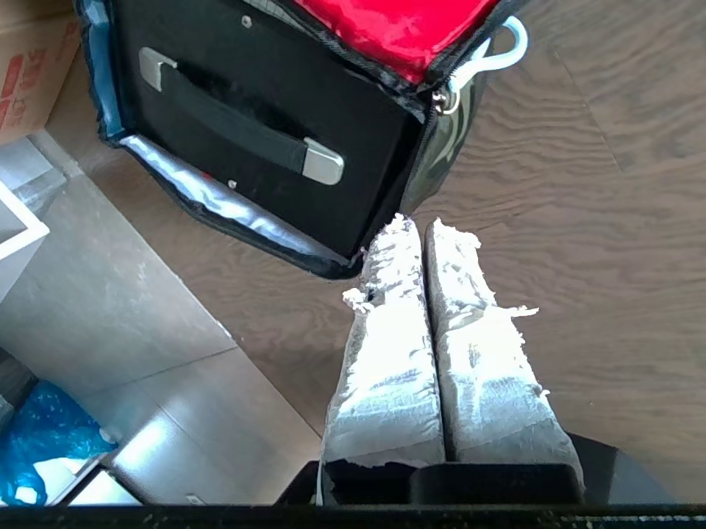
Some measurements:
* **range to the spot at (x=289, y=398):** 3.2 ft
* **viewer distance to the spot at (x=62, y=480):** 6.2 ft
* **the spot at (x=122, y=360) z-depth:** 4.3 ft
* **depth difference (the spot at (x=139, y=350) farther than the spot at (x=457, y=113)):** 2.9 ft
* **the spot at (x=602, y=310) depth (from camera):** 1.6 ft
